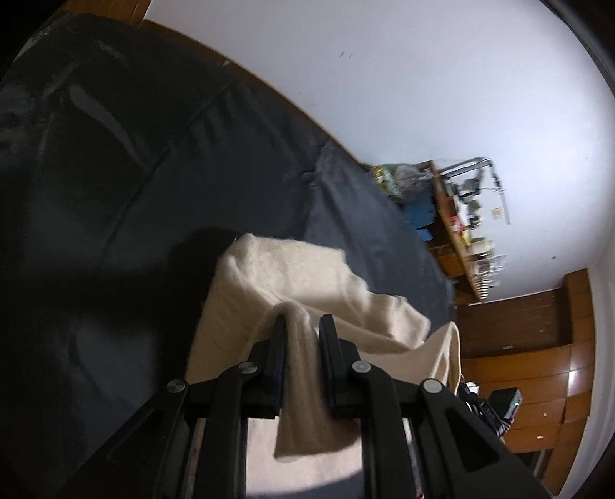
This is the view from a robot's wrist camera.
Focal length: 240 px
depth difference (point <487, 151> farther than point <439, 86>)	26.7 cm
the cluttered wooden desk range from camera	146.7 cm
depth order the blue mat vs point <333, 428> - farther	no blue mat visible
